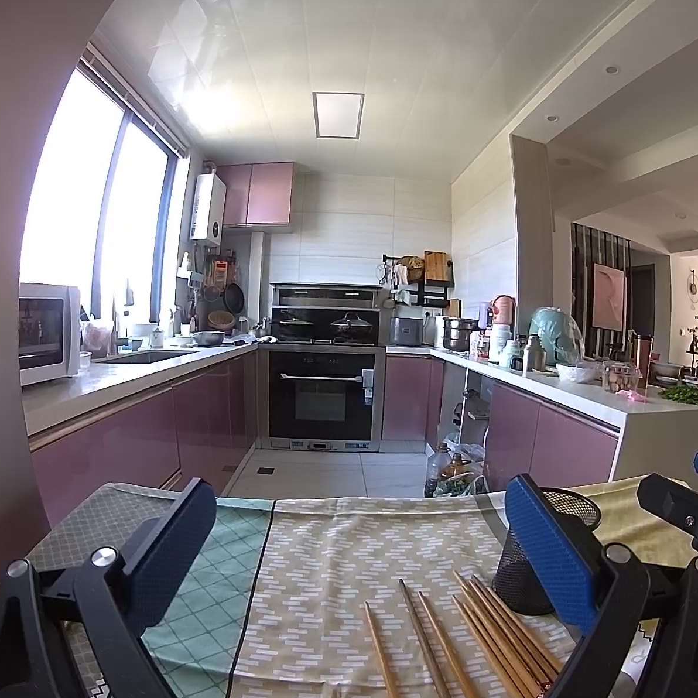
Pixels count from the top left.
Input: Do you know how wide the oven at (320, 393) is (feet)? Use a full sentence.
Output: The width across the oven at (320, 393) works out to 3 ft.
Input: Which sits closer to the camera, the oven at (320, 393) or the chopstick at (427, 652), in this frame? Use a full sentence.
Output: Between the oven at (320, 393) and the chopstick at (427, 652), the lens is nearest to the chopstick.
